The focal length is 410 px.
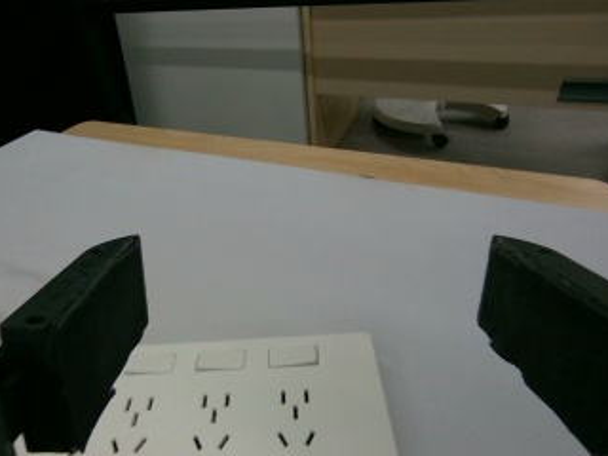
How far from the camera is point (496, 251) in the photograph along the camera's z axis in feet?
0.306

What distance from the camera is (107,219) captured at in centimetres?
42.4

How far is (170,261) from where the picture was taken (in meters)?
0.362

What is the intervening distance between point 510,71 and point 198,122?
1171mm

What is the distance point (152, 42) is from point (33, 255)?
1.505 metres

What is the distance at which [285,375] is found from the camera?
0.776ft

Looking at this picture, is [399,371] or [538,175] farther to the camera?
[538,175]

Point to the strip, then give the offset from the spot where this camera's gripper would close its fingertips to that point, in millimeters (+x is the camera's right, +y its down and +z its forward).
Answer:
(253, 399), offset (-29, 88, 112)

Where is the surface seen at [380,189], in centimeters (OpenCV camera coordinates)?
(7.9, -4.1, 43.6)

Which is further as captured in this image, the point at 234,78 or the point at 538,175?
the point at 234,78

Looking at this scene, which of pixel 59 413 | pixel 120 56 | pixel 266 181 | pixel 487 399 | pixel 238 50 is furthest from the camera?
pixel 238 50

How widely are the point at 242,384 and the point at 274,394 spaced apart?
0.065 ft

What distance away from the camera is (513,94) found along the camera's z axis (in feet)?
4.285

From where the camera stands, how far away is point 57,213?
1.443 ft

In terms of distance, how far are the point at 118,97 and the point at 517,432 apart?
55.91 inches

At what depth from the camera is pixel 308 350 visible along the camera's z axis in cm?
24.8

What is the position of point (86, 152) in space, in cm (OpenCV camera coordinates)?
(-31.0, -10.7, 56.6)

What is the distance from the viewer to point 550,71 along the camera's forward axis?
4.076 feet
